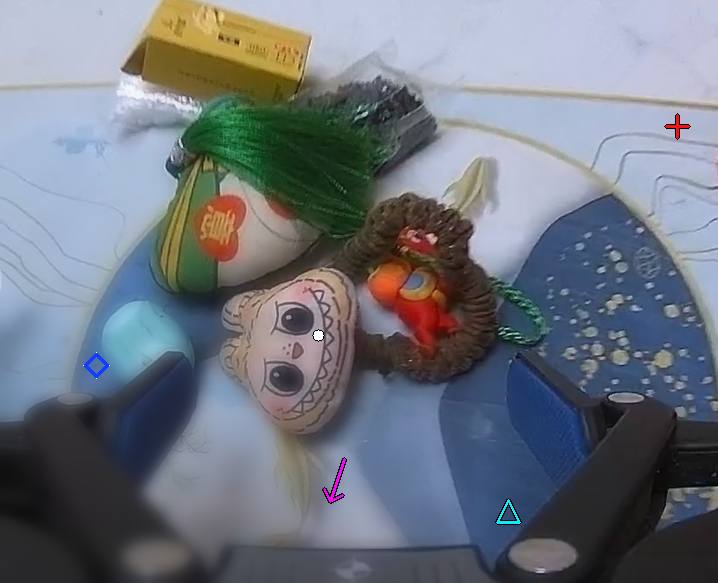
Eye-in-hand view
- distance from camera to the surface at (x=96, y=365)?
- 24.7 centimetres
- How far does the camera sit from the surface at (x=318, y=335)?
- 20.3 centimetres
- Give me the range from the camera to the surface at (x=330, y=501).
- 21.3 centimetres
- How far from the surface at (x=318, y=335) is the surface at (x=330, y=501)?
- 5.8 centimetres
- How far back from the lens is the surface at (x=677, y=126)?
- 26.4 centimetres
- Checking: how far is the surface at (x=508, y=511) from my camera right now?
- 20.4 centimetres
